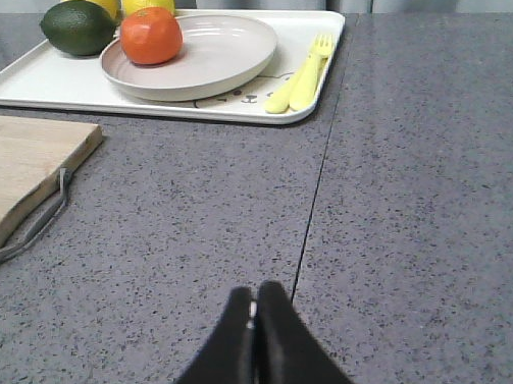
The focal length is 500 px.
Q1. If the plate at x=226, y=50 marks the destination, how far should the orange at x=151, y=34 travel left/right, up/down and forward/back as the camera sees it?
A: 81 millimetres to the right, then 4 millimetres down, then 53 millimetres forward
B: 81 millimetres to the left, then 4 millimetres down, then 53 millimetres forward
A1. A

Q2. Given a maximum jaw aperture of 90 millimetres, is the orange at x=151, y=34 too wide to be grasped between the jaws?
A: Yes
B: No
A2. B

